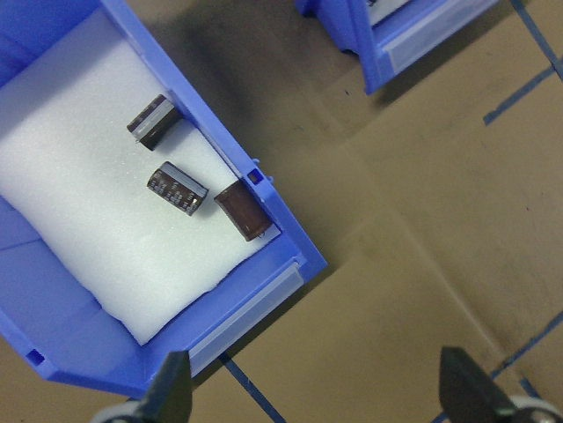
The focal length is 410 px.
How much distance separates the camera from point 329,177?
423 mm

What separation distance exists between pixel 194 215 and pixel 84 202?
100mm

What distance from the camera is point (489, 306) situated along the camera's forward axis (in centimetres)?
45.1

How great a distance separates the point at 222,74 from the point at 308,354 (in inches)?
11.94

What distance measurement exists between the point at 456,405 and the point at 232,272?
0.28 m

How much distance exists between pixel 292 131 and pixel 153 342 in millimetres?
246

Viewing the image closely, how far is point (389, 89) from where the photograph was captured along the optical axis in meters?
0.42

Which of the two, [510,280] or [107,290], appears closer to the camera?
[107,290]

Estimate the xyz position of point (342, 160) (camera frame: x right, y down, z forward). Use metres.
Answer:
(0.060, -0.052, 0.423)

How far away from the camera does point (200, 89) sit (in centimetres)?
40.4

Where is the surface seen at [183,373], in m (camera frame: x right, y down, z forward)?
(-0.034, 0.054, 0.135)

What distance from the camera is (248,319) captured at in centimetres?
34.7

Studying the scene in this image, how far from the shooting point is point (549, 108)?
0.44 meters

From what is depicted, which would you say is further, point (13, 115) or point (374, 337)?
point (374, 337)

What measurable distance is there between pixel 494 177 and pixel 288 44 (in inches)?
10.30

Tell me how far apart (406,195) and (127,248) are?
11.23 inches

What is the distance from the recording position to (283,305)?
0.43 m

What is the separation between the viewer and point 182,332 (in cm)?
37.1

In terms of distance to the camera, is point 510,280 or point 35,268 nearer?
point 35,268

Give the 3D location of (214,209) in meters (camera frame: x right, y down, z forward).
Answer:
(-0.067, -0.001, 0.383)

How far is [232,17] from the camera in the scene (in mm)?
402
